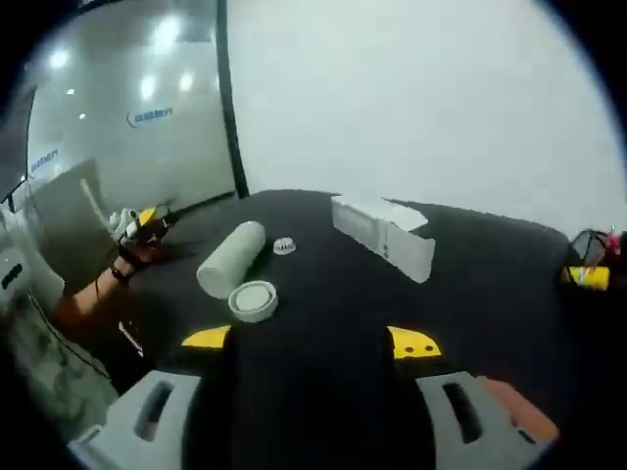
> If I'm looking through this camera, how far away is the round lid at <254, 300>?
9.1 in
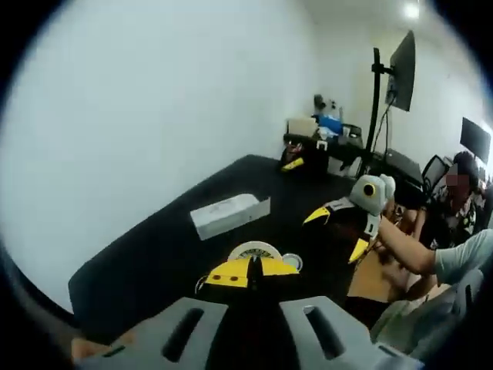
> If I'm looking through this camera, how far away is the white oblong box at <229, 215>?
18.0 in
